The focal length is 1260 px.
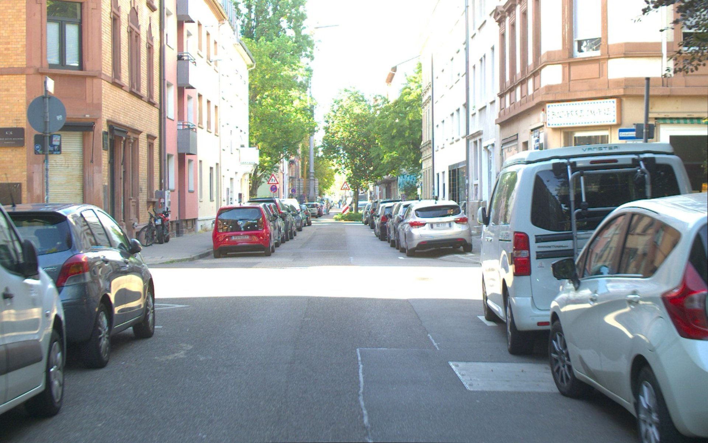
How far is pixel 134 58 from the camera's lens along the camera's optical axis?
37.6 m

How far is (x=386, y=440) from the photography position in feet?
25.8

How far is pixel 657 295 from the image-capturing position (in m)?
7.14

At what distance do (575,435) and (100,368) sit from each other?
16.1 feet

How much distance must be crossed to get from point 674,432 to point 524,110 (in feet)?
107

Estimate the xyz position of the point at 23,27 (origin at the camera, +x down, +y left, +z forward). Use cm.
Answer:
(-486, 851, 3274)

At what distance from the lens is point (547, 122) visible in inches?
1391

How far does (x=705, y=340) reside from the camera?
6616mm

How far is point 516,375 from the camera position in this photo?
1082 centimetres

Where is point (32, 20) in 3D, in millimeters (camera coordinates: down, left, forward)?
(-5066, 8269, 32745)

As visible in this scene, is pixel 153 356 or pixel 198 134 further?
pixel 198 134

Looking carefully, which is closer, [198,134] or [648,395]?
[648,395]

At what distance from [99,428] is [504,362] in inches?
175

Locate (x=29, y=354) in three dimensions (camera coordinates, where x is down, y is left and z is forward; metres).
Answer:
(0.83, 1.96, 7.69)

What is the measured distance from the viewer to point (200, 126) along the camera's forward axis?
53.4 metres

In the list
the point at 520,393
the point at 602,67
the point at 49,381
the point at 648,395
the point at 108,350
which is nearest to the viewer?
the point at 648,395

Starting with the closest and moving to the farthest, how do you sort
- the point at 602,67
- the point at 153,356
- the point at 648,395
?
1. the point at 648,395
2. the point at 153,356
3. the point at 602,67

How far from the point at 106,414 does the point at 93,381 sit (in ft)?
5.61

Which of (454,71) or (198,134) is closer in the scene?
(198,134)

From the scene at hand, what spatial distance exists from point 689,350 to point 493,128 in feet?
137

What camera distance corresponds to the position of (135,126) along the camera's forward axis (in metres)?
36.7

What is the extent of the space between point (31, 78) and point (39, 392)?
84.8 ft

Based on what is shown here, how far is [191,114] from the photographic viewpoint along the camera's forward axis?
52.4 metres
